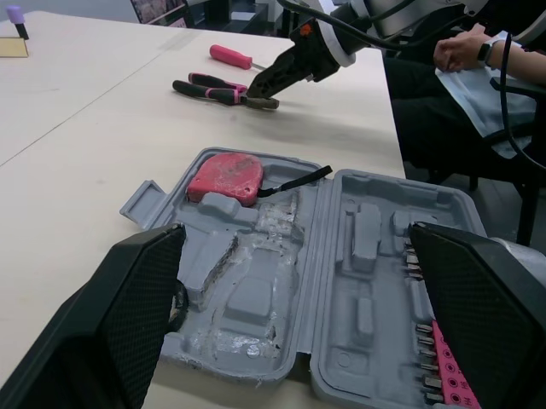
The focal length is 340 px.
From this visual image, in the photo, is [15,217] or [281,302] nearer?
[281,302]

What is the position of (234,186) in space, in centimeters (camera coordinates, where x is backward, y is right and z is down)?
(-28.2, -3.2, -1.6)

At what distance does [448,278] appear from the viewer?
3.21 inches

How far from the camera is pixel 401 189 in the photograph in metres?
0.30

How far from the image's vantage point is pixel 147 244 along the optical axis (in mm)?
76

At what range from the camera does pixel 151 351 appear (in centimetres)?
7.7

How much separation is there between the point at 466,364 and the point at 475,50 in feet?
3.43

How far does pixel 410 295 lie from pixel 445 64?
975 millimetres

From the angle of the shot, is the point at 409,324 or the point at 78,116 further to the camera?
the point at 78,116

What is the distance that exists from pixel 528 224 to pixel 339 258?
979mm

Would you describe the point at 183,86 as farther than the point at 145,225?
Yes

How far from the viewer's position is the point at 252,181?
0.29m

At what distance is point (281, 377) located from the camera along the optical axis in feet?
0.55

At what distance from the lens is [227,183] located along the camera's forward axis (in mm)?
284

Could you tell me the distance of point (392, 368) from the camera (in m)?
0.19

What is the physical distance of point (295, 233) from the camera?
0.854 feet

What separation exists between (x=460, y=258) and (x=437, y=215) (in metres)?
0.24

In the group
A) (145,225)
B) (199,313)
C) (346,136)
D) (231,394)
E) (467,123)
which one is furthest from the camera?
(467,123)

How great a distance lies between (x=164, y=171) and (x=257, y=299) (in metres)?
0.18

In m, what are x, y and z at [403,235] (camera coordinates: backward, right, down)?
(-0.260, 0.102, 0.023)

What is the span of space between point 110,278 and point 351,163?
0.32m

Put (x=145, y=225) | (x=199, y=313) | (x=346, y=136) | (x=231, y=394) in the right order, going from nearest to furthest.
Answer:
(x=231, y=394) < (x=199, y=313) < (x=145, y=225) < (x=346, y=136)

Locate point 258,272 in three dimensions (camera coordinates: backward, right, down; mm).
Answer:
(-232, -9, 46)
